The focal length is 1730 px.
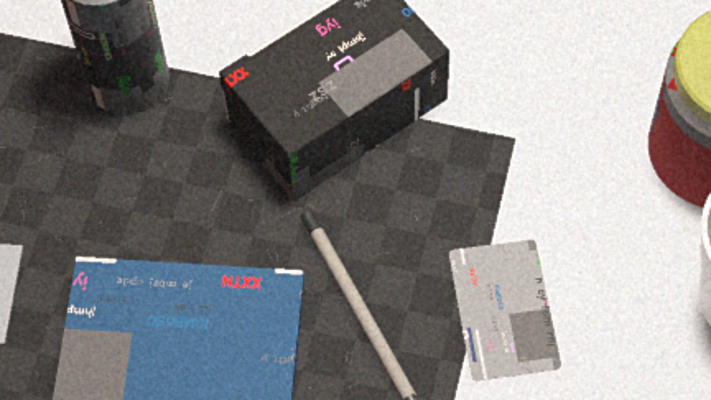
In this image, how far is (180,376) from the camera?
1.006 m

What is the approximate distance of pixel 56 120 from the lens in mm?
1103

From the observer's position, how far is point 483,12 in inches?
44.69

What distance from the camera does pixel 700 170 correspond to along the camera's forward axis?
102.4cm

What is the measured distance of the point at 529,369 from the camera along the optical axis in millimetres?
1018

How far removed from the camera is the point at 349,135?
3.451 feet

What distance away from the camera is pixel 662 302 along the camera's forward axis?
1038mm

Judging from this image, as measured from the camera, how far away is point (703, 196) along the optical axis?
41.24 inches

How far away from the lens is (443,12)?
1136 millimetres
